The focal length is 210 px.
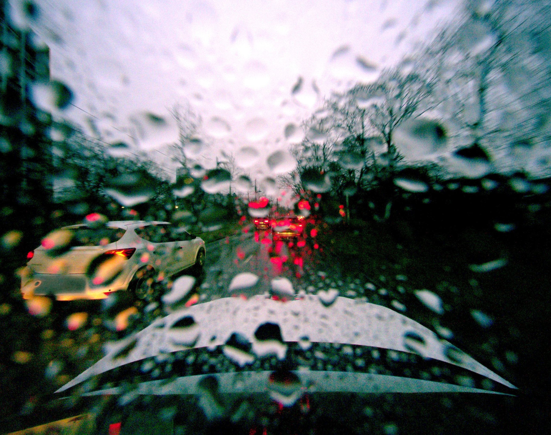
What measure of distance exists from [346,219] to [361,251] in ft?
30.0

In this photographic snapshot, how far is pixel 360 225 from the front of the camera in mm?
13054

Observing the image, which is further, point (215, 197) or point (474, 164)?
point (215, 197)

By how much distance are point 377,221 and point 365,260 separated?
7033 mm

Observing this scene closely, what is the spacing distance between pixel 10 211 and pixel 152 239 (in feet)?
101

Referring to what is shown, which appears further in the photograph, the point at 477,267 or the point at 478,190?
the point at 478,190

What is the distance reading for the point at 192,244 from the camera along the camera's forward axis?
570cm

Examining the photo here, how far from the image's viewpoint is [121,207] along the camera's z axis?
3841cm

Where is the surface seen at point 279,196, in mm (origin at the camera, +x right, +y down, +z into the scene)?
(33, -1093, 11465)

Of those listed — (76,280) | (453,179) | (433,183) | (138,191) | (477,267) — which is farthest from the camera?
(138,191)

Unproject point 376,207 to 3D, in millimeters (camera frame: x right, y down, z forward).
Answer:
(7654, -670, 16258)

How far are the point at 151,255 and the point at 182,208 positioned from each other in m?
9.15

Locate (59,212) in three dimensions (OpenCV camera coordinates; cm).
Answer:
(-2798, -53, 2621)

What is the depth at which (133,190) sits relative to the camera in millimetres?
36907

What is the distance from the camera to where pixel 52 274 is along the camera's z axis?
8.60 ft

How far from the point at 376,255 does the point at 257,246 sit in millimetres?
6301

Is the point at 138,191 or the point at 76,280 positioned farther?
the point at 138,191

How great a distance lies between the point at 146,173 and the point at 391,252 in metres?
24.5

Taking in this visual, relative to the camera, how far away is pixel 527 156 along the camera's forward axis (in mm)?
5020

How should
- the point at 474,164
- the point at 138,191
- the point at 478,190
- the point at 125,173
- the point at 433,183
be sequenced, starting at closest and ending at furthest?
the point at 478,190 → the point at 433,183 → the point at 474,164 → the point at 125,173 → the point at 138,191

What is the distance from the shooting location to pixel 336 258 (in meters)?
7.56

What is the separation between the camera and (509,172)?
8.36 m

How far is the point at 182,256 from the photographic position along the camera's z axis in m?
5.13
